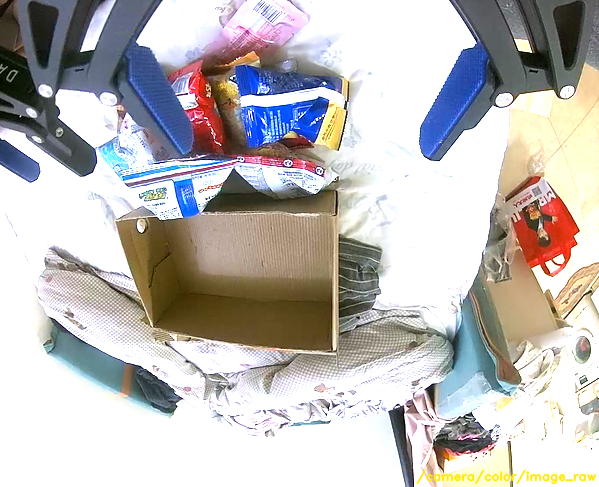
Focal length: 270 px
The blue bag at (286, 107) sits 7.6 inches from the camera.
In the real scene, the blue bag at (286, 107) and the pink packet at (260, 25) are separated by 3.9 inches, point to point.
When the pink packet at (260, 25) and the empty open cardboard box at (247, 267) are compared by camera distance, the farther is the empty open cardboard box.
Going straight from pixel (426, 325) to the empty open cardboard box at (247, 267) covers 16.7 inches.
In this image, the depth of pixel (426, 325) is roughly 21.3 inches.
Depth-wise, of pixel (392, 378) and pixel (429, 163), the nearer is pixel (429, 163).
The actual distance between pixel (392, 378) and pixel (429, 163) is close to 19.3 inches.
